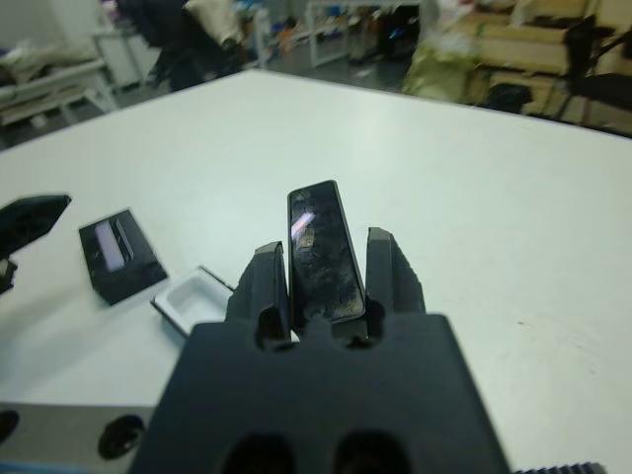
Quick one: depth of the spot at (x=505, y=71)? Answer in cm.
203.6cm
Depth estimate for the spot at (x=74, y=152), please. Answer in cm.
52.2cm
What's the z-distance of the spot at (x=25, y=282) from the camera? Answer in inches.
11.4in
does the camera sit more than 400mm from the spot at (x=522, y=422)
No
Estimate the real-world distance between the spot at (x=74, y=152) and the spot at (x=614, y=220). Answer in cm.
79.6cm
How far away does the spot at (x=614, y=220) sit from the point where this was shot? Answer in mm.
290mm
